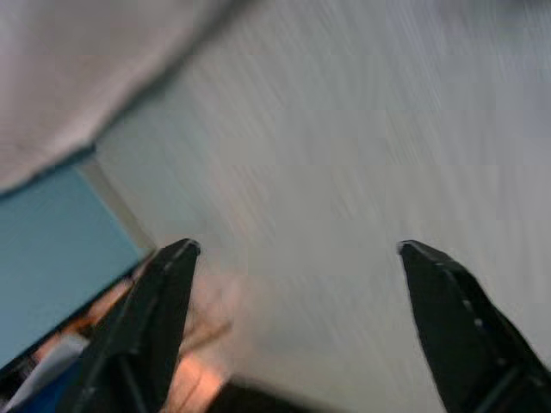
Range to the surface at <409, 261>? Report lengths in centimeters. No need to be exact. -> It's about 11 centimeters away.
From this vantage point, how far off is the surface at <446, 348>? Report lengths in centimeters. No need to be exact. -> Looks like 8 centimeters.
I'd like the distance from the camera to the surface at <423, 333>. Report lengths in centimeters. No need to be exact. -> 10 centimeters, roughly.
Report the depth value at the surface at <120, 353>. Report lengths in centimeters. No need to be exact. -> About 6 centimeters.
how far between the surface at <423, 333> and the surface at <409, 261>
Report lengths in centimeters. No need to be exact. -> approx 2 centimeters
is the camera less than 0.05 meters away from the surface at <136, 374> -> Nope.
